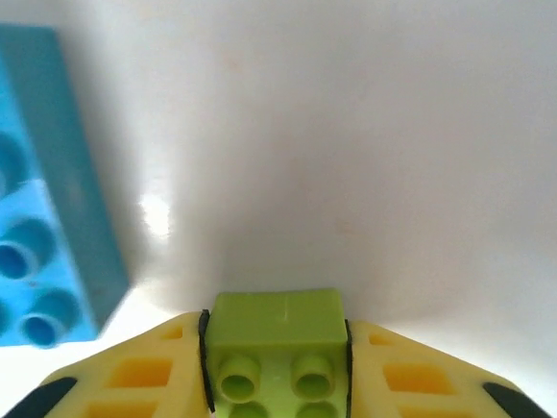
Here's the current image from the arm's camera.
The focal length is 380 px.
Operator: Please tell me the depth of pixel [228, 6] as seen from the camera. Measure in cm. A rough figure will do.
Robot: 7 cm
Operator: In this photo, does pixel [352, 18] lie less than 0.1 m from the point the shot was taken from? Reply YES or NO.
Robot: YES
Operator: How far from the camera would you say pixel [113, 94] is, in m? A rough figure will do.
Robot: 0.08 m
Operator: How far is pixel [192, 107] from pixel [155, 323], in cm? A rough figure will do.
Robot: 6 cm
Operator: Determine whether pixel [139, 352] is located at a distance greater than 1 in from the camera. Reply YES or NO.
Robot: YES
